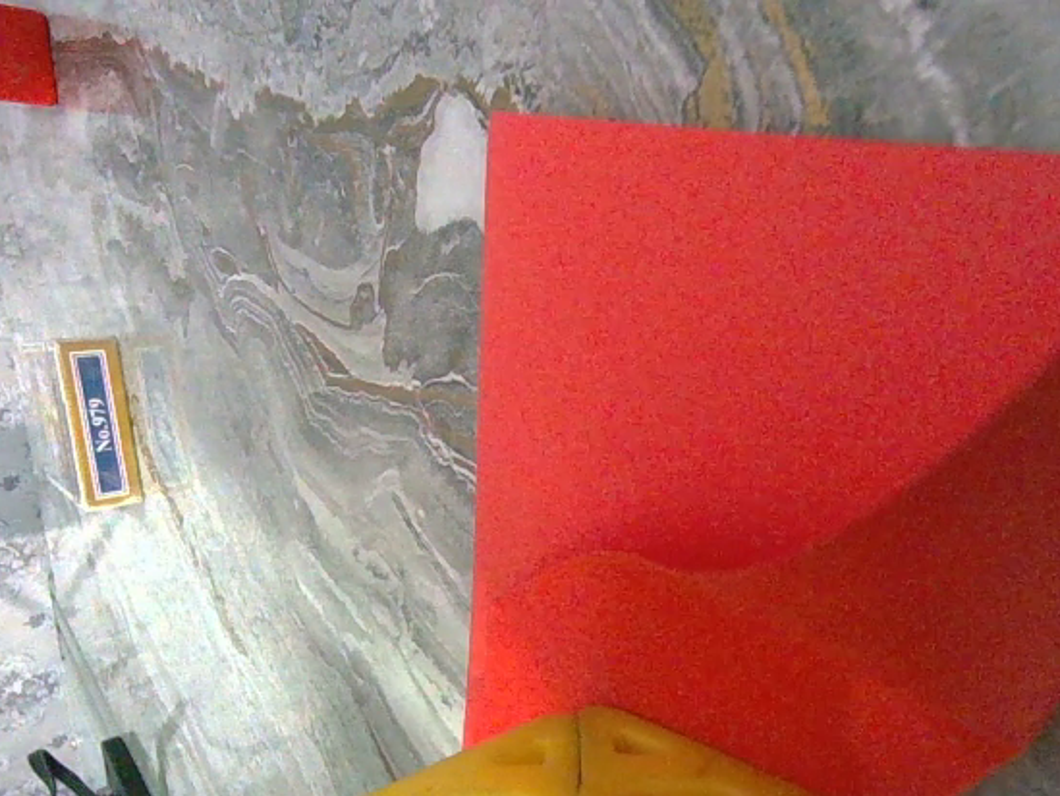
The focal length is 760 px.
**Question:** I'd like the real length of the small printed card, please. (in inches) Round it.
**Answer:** 2 in.

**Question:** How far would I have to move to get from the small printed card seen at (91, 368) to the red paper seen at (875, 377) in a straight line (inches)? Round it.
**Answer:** 11 in.

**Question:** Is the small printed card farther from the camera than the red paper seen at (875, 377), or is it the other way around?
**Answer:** The small printed card.

